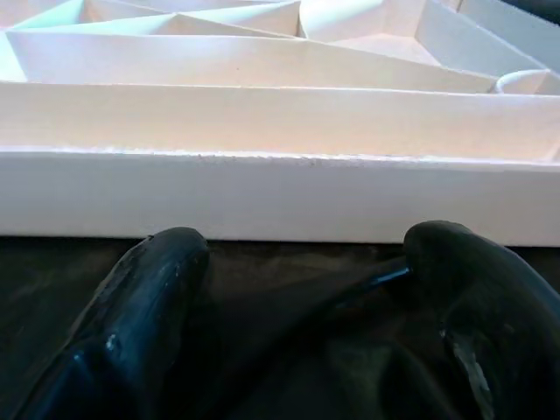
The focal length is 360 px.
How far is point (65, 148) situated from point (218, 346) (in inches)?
2.68

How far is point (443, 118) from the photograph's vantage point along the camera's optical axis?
0.390 feet

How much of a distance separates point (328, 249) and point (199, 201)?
45 mm

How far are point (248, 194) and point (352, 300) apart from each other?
1.75 inches

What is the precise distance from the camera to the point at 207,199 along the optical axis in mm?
107

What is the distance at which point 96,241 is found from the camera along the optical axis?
0.119m

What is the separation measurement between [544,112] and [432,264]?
8.1cm

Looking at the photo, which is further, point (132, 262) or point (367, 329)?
point (367, 329)

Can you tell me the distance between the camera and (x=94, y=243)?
0.390 feet

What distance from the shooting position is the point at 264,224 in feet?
0.376

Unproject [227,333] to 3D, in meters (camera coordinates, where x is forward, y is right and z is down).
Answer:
(0.097, -0.014, 0.035)

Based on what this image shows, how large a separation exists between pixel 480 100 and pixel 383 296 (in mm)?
73

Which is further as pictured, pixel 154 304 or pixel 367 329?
pixel 367 329

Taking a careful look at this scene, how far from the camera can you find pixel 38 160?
0.320ft

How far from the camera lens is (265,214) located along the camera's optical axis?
11.1 cm

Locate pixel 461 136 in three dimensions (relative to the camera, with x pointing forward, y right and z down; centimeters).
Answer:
(12.1, 6.3, -2.4)

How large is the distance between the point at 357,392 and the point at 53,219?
0.338ft

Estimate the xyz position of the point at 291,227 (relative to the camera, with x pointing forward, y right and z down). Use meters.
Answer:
(0.115, 0.004, 0.007)

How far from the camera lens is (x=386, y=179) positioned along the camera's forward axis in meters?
0.100

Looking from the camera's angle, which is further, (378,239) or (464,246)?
(378,239)

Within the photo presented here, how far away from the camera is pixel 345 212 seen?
0.108 m
